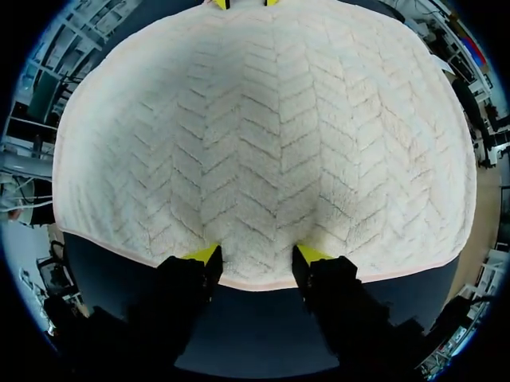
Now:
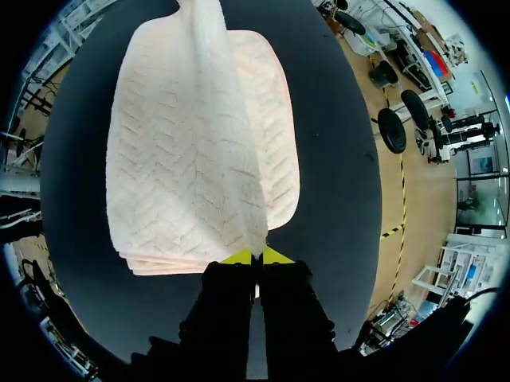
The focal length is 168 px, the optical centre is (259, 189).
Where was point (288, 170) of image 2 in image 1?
[377, 119]
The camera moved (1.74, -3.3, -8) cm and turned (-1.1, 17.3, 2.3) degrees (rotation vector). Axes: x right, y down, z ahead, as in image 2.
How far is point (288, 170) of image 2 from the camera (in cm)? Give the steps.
Match in image 1: (377, 119)
Lens distortion: too large to triangulate
Depth by eye ≈ 19.0 cm
